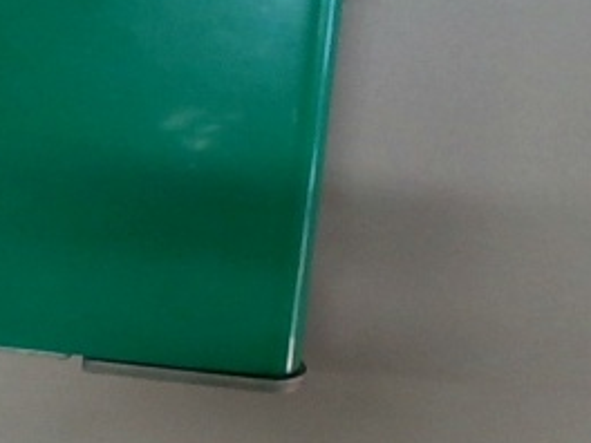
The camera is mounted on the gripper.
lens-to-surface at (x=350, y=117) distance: 36.5 centimeters
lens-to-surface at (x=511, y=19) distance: 35.5 centimeters
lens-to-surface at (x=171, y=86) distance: 29.4 centimeters
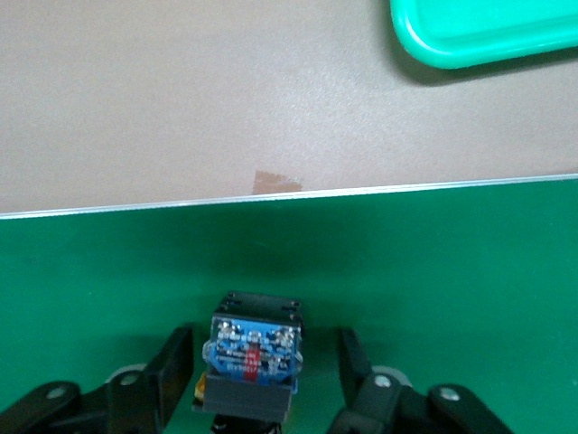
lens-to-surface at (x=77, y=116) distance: 21.5 centimeters
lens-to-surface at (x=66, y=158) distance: 21.9 centimeters
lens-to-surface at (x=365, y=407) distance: 9.8 centimeters
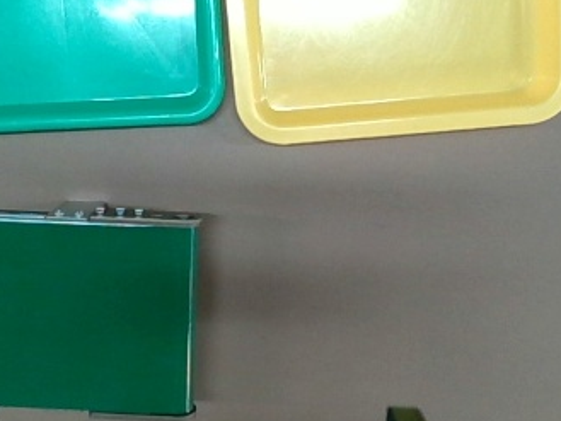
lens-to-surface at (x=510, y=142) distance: 54.8 centimeters
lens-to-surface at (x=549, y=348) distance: 58.5 centimeters
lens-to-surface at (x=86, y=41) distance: 51.9 centimeters
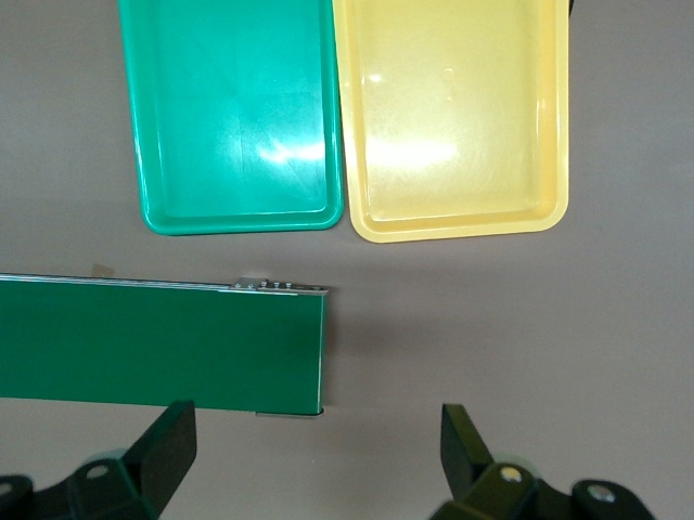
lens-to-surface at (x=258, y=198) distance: 53.7 centimeters
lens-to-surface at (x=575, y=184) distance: 52.6 centimeters
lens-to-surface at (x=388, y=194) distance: 53.3 centimeters
